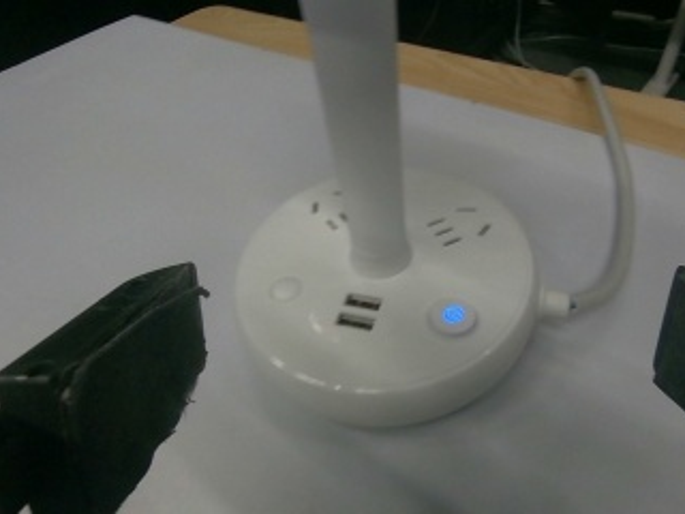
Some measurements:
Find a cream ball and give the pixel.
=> I can't answer that: there isn't a cream ball in the photo.
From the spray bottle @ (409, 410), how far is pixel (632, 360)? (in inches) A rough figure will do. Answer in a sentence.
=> I don't see any spray bottle in this image.
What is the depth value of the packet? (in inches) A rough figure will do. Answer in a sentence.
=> No packet in view, so I can't say.
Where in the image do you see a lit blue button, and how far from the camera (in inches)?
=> (452, 315), 6 inches
